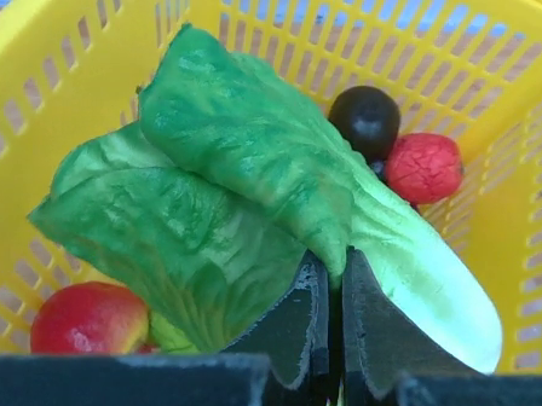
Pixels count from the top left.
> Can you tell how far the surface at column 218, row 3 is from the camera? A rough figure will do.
43cm
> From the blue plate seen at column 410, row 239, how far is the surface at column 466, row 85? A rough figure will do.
not in frame
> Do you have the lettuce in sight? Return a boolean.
true
